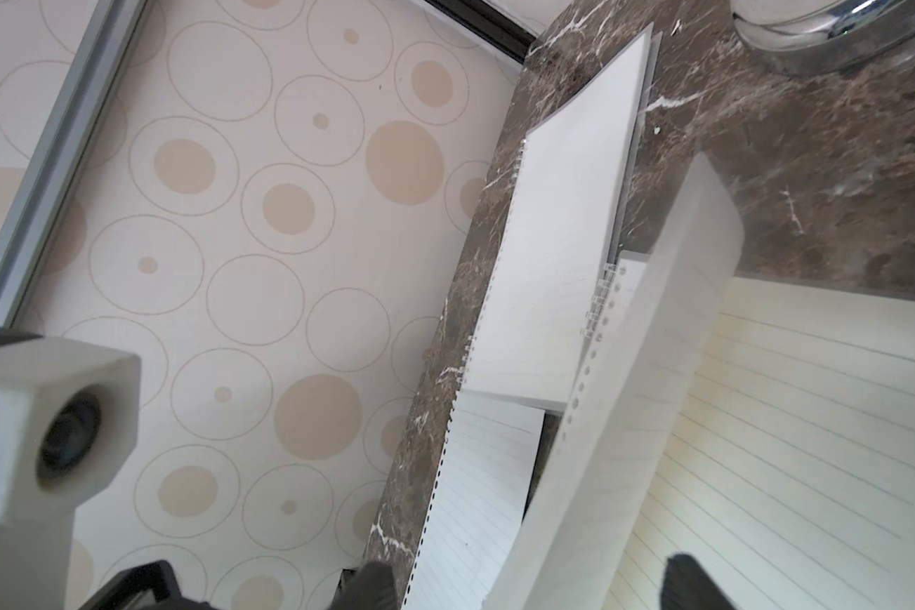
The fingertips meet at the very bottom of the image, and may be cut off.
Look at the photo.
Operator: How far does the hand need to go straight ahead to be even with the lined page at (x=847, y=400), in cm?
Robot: 6.2 cm.
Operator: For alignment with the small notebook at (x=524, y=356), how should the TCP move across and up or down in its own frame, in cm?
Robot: Left: 0.5 cm, down: 9.7 cm.
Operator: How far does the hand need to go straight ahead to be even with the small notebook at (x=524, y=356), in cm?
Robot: 23.7 cm.
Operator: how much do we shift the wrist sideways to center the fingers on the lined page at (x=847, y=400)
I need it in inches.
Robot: Right: 4.0 in.
